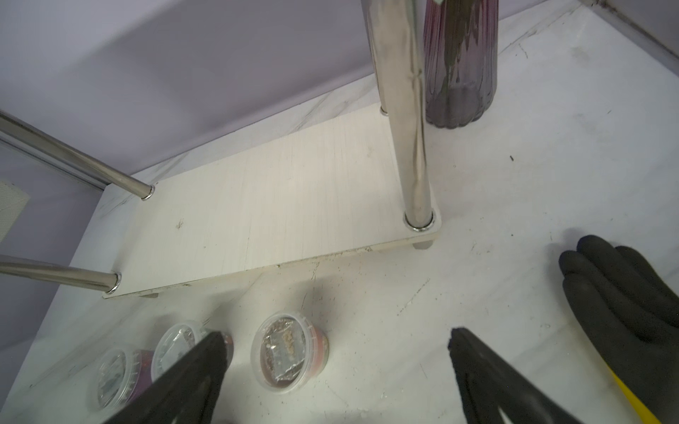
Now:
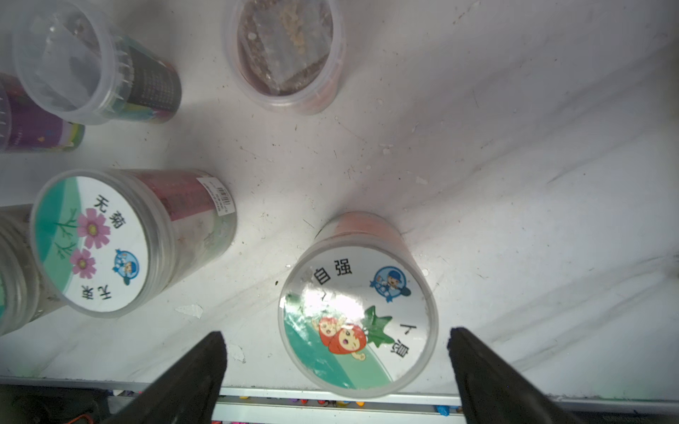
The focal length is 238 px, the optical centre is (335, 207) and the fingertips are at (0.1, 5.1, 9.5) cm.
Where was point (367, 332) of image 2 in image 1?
out of view
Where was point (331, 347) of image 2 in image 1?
out of view
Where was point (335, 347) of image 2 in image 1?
out of view
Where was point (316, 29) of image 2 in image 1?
[299, 345]
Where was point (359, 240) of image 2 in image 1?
out of view
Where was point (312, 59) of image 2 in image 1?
[297, 362]
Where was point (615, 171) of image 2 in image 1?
out of view
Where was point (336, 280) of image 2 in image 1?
out of view
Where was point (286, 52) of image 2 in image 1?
[284, 357]
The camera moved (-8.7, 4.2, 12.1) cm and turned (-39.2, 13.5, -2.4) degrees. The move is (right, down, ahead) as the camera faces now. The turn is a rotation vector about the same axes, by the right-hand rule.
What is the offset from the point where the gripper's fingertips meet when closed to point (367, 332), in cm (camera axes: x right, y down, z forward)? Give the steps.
Match in image 1: out of view, so can't triangulate
Depth ≈ 12.5 cm
Right of the camera ≈ 1.7 cm
Down from the camera ≈ 6.2 cm
Offset = (right, down, depth) - fingertips = (1.7, 6.2, 12.5) - (0.1, 5.1, 9.5) = (1.6, 1.1, 3.0) cm
Between the fingers? no
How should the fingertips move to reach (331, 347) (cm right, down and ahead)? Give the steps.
Match in image 1: out of view, so can't triangulate
Depth ≈ 12.7 cm
Right of the camera ≈ -0.2 cm
Down from the camera ≈ 7.0 cm
Offset = (right, down, depth) - fingertips = (-0.2, 7.0, 12.7) - (0.1, 5.1, 9.5) = (-0.3, 1.9, 3.2) cm
Between the fingers? no
